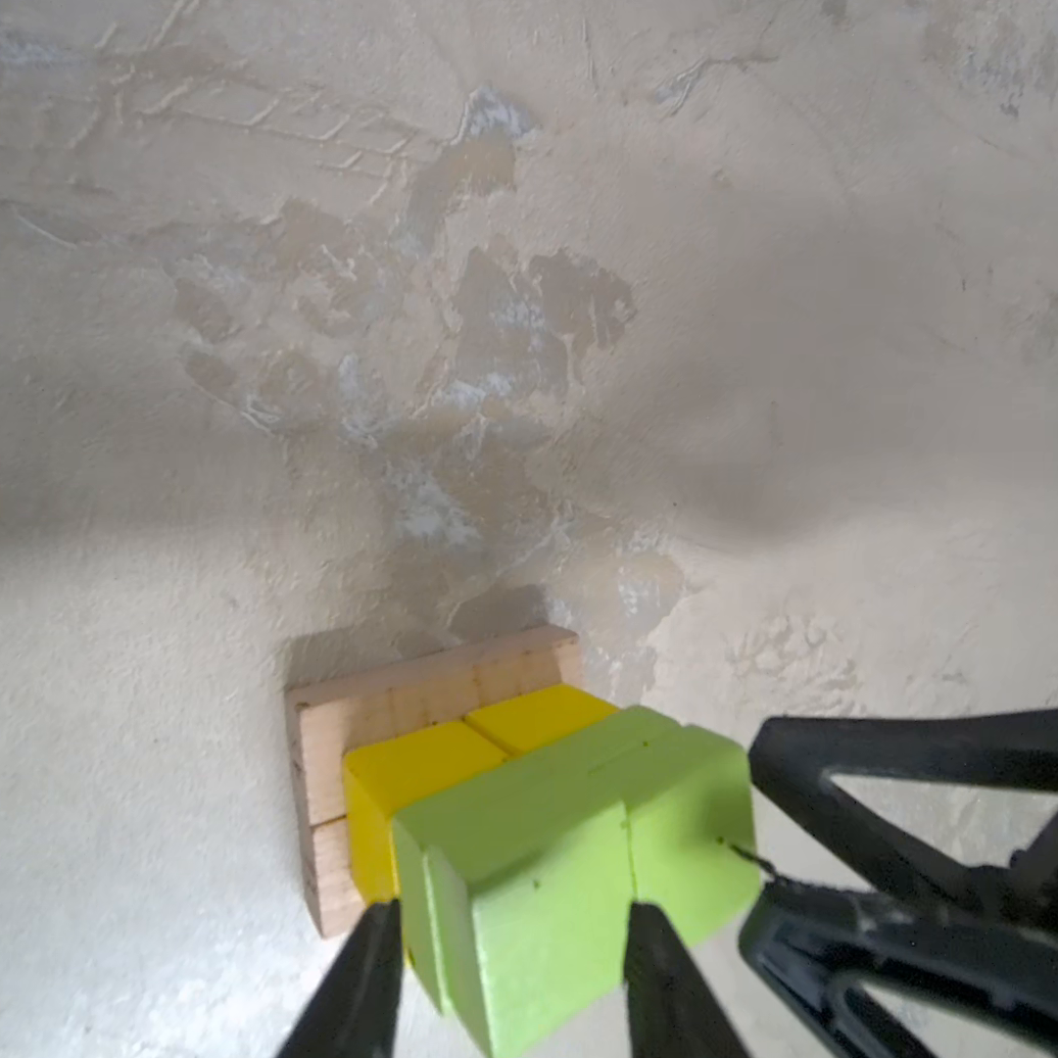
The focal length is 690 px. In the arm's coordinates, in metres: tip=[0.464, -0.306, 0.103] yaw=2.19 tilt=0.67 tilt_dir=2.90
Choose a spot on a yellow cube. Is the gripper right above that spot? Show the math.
Yellow cube: at (422, 762)
Where the gripper would land: (464, 838)
Error right in the image ~ 0.011 m, ignoring height (the point only appears left of the landing spot because of the viewpoint)
Error up in the image ~ -0.005 m, ignoring height (the point only appears above the landing spot because of the viewpoint)
Image right, in the arm's axes = (cos(yaw), sin(yaw)) = (cos(2.19), sin(2.19)) = (-0.580, 0.814)
Image up, in the arm's axes = (-sin(yaw), cos(yaw)) = (-0.814, -0.580)
Move = error right * image right + error up * image up = 0.011 * (-0.580, 0.814) + (-0.005) * (-0.814, -0.580) = (-0.002, 0.012) m
Target = tip + move = (0.464, -0.306) + (-0.002, 0.012) = (0.462, -0.294) m
Length of the move = sqrt((-0.002)**2 + 0.012**2) = 0.012 m
Lined up (within 0.02 m)? 0.012 < 0.02, so yes
